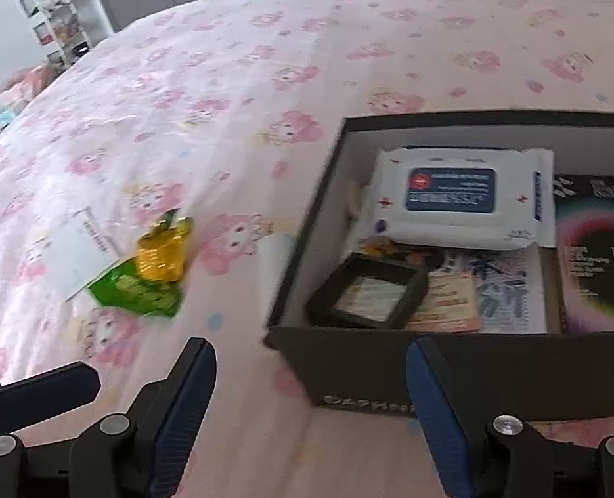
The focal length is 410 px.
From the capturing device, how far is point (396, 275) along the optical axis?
0.995 feet

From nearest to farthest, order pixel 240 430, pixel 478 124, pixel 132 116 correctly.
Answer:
pixel 240 430, pixel 478 124, pixel 132 116

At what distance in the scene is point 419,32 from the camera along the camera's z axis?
70.2cm

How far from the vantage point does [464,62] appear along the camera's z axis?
1.902ft

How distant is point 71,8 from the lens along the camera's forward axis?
6.643 feet

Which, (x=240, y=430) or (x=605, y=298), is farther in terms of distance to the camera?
(x=240, y=430)

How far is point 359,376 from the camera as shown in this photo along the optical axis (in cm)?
24.6

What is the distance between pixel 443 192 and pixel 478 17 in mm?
639

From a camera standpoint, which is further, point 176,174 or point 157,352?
point 176,174

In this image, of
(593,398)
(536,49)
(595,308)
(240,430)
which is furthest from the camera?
(536,49)

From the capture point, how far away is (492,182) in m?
0.298

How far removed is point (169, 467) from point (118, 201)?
0.515m

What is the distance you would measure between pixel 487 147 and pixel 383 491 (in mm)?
307

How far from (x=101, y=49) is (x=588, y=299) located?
1.522 m

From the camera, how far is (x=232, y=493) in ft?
0.840

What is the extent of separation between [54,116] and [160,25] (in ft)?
1.692

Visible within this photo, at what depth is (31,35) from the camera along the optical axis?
190.4cm

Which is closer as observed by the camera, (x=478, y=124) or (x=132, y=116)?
(x=478, y=124)

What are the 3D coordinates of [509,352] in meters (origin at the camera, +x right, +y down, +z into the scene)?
(0.106, 0.055, 0.190)

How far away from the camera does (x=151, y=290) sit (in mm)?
398

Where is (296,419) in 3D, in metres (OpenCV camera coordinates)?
(-0.008, 0.130, 0.290)

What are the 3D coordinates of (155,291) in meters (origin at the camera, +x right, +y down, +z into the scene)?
(-0.156, 0.044, 0.396)

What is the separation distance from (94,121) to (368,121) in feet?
2.136
